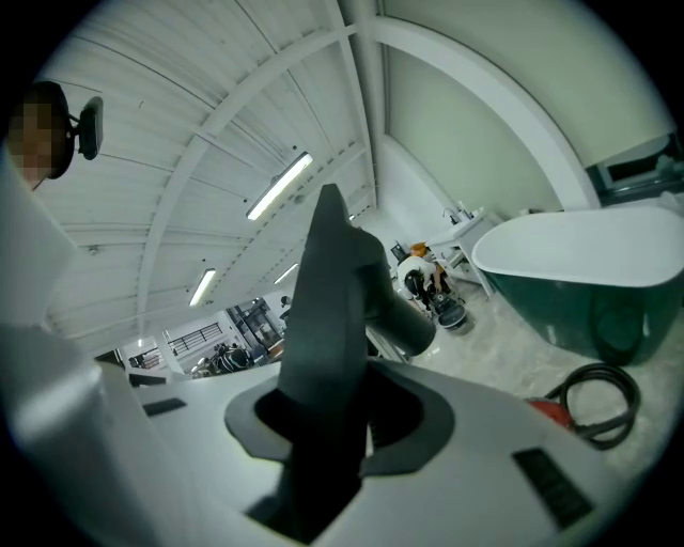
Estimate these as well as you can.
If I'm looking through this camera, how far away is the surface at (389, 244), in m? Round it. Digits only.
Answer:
5.2
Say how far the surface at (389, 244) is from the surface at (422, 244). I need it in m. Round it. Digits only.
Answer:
1.8
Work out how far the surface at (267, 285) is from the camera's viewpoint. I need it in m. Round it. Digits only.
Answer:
5.0
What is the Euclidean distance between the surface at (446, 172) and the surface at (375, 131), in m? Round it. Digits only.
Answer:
1.3
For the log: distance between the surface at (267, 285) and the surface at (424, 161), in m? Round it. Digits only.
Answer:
5.2
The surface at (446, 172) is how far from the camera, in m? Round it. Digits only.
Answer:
1.6
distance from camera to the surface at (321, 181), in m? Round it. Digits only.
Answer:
2.6
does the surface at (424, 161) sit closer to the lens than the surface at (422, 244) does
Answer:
Yes.
